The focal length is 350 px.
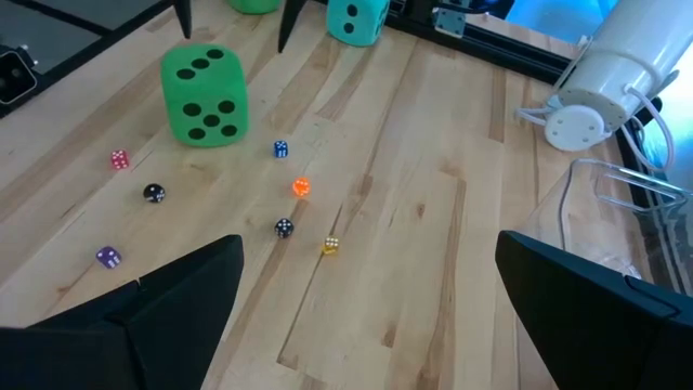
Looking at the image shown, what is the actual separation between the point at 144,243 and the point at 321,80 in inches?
12.18

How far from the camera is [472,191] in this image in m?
0.425

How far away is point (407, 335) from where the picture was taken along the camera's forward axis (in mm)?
309

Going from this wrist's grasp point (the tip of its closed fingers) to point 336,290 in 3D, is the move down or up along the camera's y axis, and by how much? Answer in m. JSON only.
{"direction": "down", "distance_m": 0.071}

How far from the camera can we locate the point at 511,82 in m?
0.587

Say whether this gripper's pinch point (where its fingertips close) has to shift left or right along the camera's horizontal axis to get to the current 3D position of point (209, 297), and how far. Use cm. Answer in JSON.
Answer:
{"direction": "left", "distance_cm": 4.3}

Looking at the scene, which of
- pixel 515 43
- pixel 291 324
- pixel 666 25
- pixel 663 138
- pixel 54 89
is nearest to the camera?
pixel 291 324

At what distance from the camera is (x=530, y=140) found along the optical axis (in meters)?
0.504

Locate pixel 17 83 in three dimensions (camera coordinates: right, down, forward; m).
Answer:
(-0.342, -0.113, 0.366)

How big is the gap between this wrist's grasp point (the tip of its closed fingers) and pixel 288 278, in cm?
22.7

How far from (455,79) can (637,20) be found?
230mm

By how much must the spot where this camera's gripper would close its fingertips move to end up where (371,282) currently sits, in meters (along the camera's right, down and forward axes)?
(0.015, 0.066, 0.223)

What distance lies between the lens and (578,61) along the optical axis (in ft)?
1.599

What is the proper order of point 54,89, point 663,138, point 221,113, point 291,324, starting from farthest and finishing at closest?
point 663,138, point 54,89, point 221,113, point 291,324

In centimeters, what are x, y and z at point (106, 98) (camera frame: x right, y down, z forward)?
(-27.5, -10.9, 40.4)

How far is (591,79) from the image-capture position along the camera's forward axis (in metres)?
0.455

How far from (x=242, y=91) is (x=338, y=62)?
222 millimetres

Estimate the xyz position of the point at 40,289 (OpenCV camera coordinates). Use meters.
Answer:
(-0.241, 0.077, 0.276)

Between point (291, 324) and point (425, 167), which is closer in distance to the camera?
point (291, 324)

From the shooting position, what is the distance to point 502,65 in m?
0.612

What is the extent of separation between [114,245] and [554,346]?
1.106 ft

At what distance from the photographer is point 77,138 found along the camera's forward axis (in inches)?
14.37

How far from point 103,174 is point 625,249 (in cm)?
58.2

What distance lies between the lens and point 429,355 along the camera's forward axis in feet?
0.990

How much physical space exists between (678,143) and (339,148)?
443 millimetres

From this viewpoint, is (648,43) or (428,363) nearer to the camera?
(428,363)

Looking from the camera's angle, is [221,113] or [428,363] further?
[221,113]
